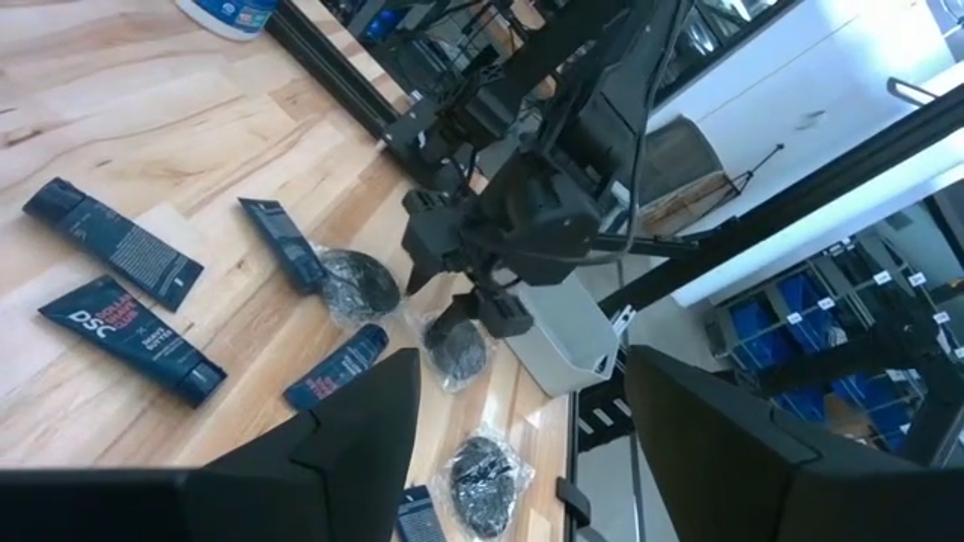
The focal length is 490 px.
How far is the cap at <54, 200> from my fingertips? A rough figure will do.
34 centimetres
